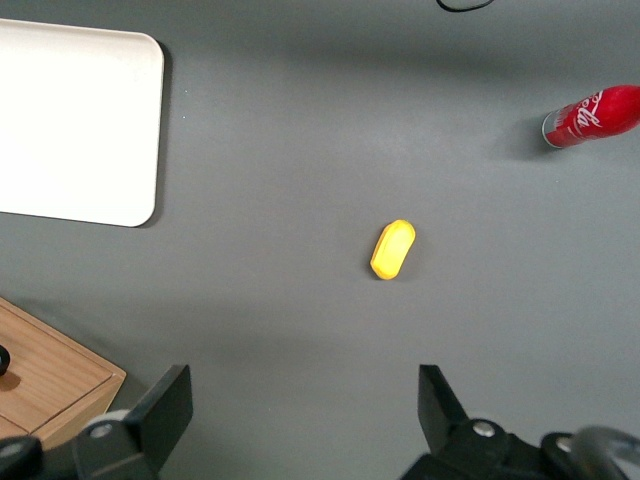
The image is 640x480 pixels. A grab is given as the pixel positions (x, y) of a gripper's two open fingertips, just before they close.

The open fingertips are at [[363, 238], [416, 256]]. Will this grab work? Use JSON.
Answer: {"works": true}

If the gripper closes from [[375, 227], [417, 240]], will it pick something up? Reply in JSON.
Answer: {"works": true}

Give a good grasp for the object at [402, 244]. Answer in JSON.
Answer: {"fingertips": [[370, 238], [408, 256]]}

